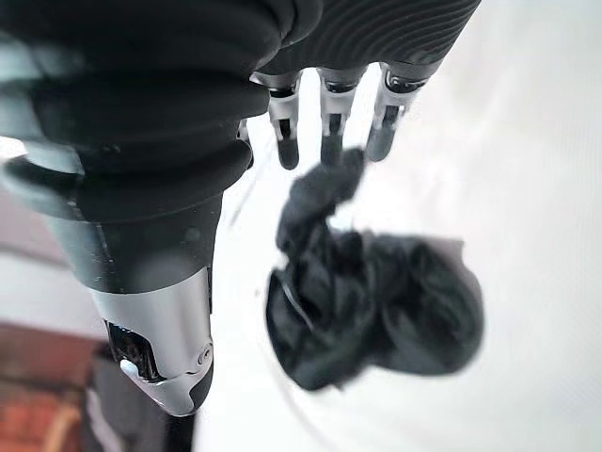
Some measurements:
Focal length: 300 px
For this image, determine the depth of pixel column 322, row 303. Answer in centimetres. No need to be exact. 36
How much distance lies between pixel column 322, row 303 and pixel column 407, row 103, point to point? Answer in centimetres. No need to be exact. 27
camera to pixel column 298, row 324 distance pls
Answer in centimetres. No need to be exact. 37
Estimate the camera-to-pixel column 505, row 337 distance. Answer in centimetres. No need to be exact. 22
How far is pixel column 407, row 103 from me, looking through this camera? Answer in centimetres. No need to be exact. 13
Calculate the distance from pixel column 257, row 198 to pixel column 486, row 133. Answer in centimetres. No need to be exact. 54
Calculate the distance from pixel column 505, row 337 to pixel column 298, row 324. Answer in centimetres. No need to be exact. 22
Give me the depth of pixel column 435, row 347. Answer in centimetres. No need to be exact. 25
